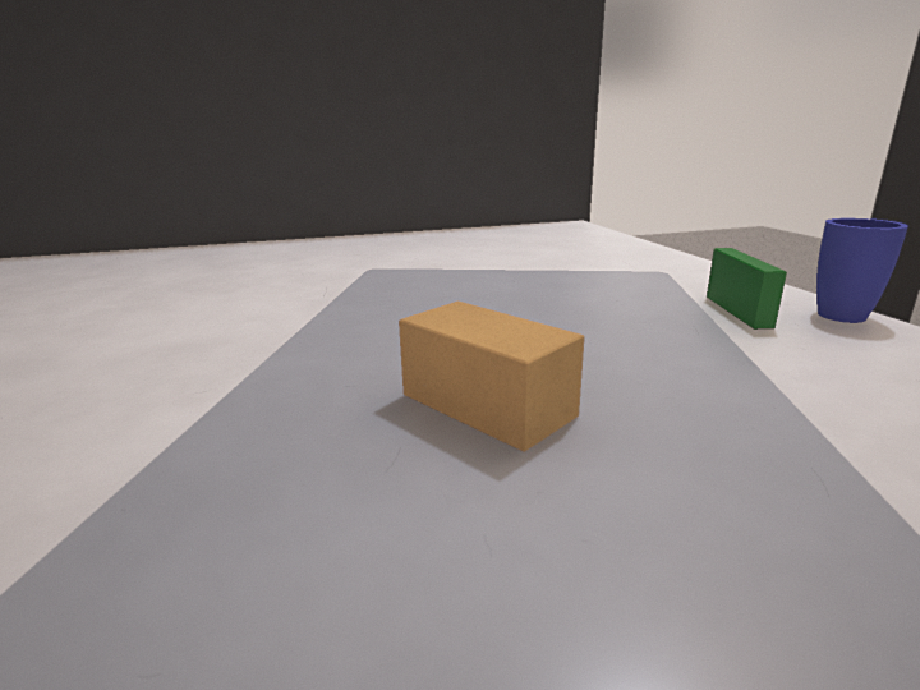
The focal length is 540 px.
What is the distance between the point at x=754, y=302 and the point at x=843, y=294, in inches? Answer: around 2.5 inches
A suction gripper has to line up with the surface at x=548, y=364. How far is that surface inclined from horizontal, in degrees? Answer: around 90 deg
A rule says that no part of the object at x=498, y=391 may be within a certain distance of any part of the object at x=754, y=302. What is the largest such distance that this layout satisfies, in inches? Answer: around 7.4 inches
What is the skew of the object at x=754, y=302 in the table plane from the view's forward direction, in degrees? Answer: around 0 deg
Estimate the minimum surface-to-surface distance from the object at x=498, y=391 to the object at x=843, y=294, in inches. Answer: around 9.5 inches
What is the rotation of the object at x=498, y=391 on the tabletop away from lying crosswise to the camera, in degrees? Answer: around 44 deg
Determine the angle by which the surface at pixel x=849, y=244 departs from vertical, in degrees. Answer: around 2 deg
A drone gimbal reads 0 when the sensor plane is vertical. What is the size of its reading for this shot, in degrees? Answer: around 22 deg
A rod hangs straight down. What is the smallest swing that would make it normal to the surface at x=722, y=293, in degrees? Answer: around 90 deg
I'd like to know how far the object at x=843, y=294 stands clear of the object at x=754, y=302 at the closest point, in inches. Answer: around 1.6 inches
